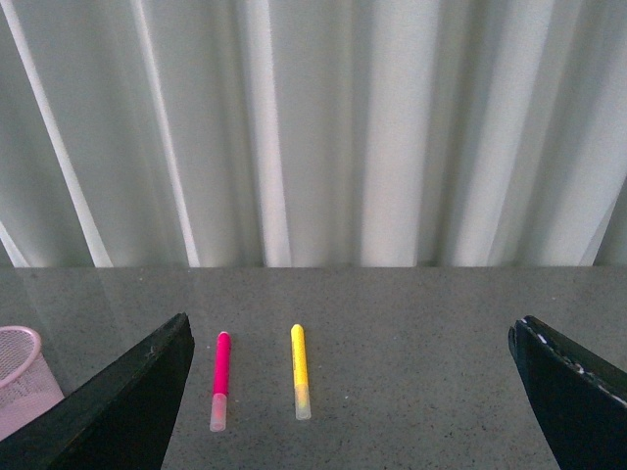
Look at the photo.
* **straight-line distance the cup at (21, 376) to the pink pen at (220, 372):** 18.5 cm.
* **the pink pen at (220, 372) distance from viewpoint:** 44.1 cm.
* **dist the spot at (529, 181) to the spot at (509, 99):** 16.5 cm.
